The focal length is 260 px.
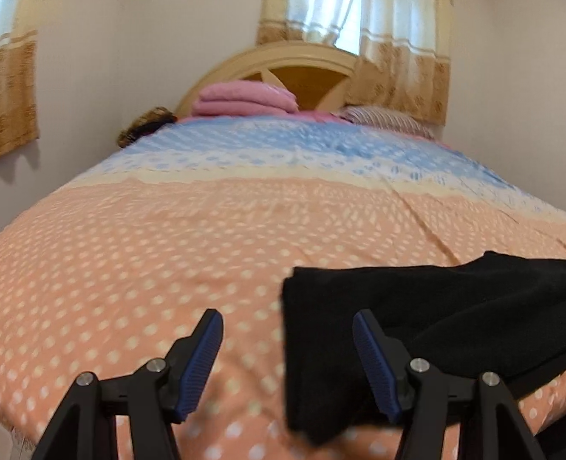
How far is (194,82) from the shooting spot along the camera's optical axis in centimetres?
162.6

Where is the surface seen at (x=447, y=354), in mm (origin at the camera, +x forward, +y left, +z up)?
(120, -99, -73)

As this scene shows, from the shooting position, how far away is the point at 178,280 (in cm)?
20.7

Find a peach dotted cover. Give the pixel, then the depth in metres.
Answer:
(145, 263), 0.222 metres

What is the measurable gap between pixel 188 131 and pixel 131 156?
0.390m

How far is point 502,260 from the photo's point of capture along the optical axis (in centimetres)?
21.6

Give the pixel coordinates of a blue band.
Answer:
(293, 144)

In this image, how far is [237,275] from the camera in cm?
22.0

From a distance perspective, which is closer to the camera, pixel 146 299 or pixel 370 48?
pixel 146 299

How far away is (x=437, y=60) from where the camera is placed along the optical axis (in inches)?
57.57

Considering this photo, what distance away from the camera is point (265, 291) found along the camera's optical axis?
8.02 inches

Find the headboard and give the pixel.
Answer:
(289, 63)

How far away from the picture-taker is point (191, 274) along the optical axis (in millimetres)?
215

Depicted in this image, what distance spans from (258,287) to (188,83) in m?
1.944

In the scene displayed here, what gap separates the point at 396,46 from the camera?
1.414 meters

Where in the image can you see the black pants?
(442, 319)

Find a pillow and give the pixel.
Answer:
(383, 119)

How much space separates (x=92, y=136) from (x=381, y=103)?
2038 millimetres

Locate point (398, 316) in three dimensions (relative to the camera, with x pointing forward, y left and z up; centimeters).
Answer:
(16.2, -8.1, -6.0)

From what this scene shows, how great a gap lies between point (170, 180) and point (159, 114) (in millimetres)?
1350

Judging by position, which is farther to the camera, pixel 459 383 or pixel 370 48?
pixel 370 48

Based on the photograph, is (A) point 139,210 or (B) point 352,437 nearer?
(B) point 352,437
